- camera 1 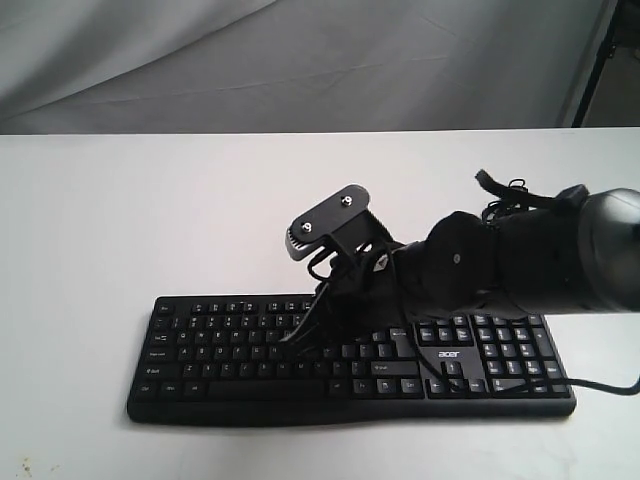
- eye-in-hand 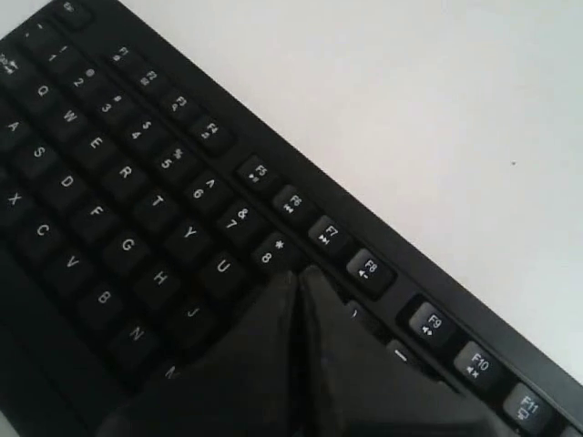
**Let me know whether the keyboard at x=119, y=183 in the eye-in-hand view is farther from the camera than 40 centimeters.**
No.

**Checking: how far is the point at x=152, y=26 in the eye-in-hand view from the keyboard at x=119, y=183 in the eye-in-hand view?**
9.3 centimeters.

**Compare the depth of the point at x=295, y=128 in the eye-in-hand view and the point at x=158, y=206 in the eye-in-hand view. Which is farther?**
The point at x=295, y=128 in the eye-in-hand view.

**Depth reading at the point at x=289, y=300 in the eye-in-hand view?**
9.7 centimeters.

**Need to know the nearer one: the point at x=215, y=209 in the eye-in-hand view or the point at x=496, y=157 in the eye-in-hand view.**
The point at x=215, y=209 in the eye-in-hand view.

